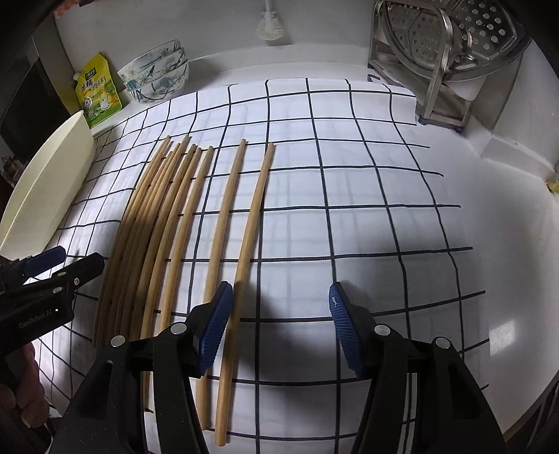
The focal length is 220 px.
> depth check: the point at column 295, row 88 beyond the point at column 212, row 339? (Y/N)
Y.
> what depth is the point at column 457, row 312 at
Report lengths in cm.
Approx. 10.5 cm.
> Say whether the point at column 402, row 152 is located less than 40 cm from the camera that shot this. (Y/N)
Y.
> Determine whether the point at column 184, row 359 is located at a distance greater than 4 cm from the camera. (Y/N)
Y.
> The point at column 399, row 233 is how far from the camera in cm?
Approx. 13.6 cm.
> dist the point at column 435, row 387 to the point at column 295, row 88 in cm?
Approx. 27.2 cm.
